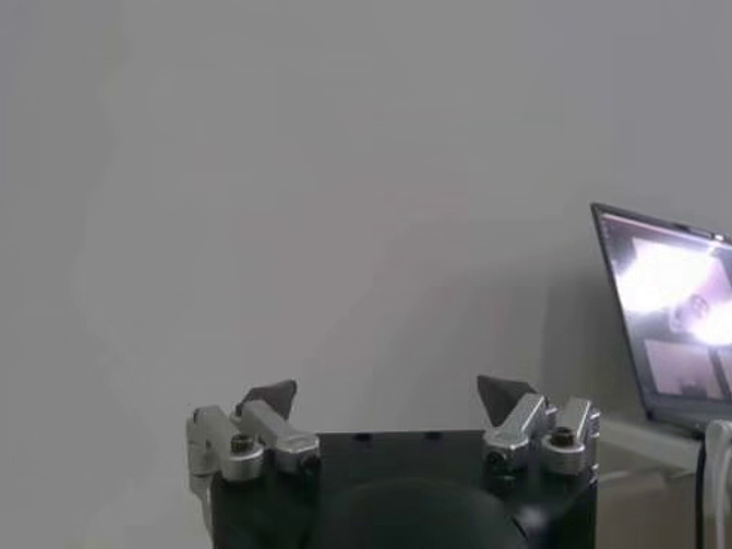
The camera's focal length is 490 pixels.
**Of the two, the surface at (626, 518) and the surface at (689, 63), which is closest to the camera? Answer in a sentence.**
The surface at (626, 518) sits closer.

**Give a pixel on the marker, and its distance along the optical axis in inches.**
I can't answer that: there isn't a marker in the photo.

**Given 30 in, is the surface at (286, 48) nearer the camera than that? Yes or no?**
Yes.

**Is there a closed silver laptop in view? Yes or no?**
No.

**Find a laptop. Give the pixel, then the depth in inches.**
(723, 328), 22 in

